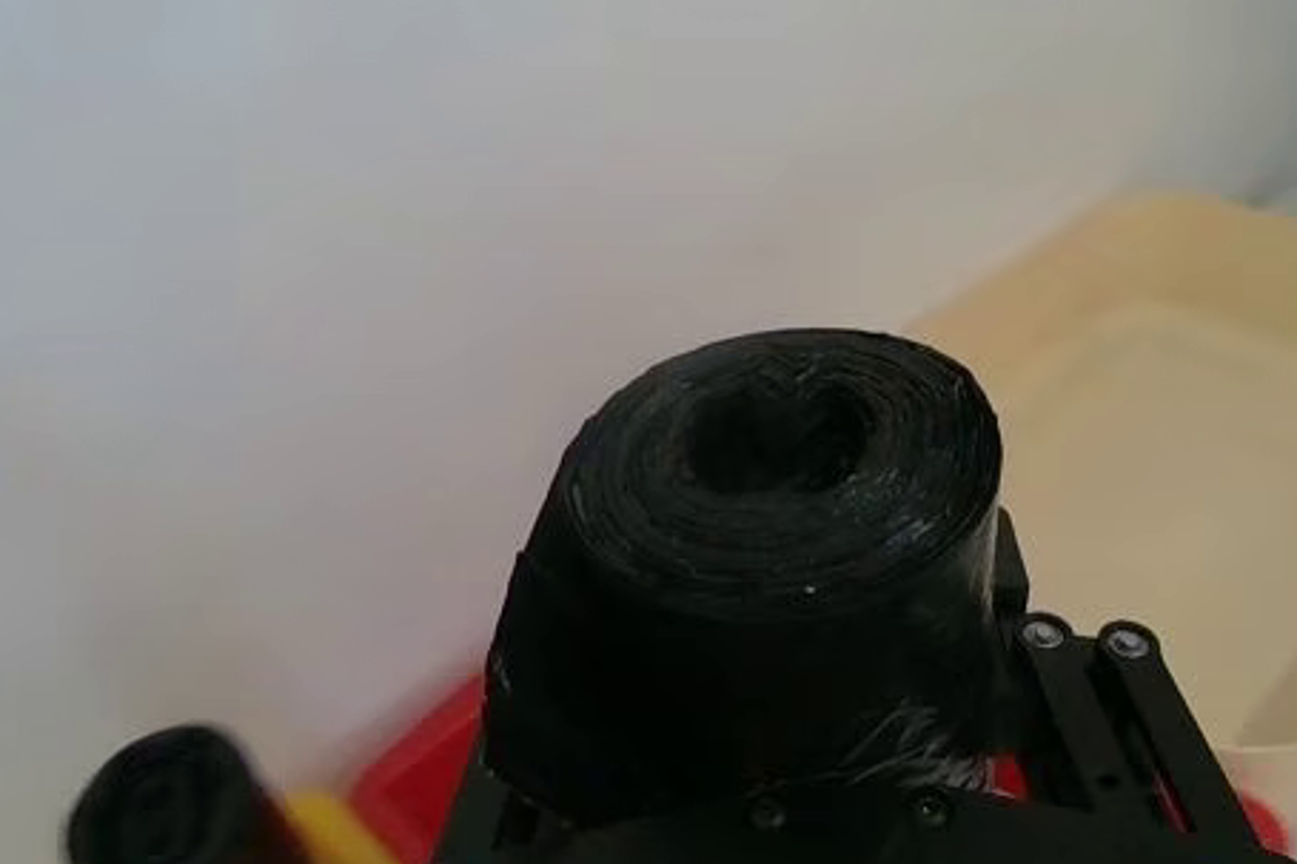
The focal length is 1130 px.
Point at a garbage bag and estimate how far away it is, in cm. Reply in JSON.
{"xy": [762, 534], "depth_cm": 11.9}
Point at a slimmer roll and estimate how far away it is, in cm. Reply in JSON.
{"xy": [198, 859], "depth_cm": 23.4}
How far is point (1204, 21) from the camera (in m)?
0.675
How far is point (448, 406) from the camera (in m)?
0.360
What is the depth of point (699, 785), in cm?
12.6
